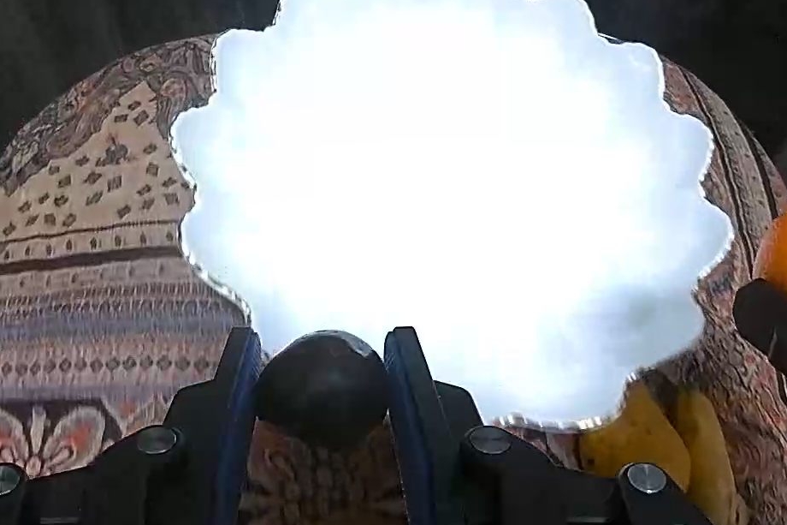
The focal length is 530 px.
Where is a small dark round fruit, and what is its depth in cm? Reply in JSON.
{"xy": [322, 388], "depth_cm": 10.3}
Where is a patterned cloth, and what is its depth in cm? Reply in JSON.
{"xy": [70, 244], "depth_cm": 28.5}
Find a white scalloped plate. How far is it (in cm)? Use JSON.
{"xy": [447, 175], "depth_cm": 29.8}
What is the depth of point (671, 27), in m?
0.38
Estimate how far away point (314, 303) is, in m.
0.25
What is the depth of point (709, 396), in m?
0.22
